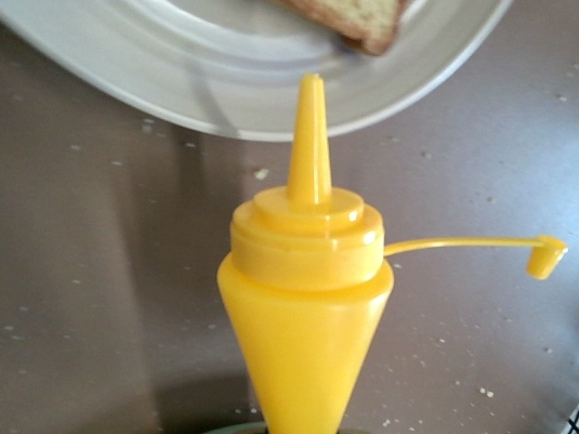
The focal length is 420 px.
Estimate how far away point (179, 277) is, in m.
0.184
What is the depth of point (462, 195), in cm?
24.4
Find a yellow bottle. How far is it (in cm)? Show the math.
Position in the image: (305, 276)
Edges: (219, 269), (377, 322)
Span in pixels = √((377 − 219)² + (322 − 269)²) = 167 px
Real span ≈ 3.8 cm
Distance = focal length × real span ÷ span in pixels = 420 × 3.8 ÷ 167 = 9.6 cm
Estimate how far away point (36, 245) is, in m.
0.151
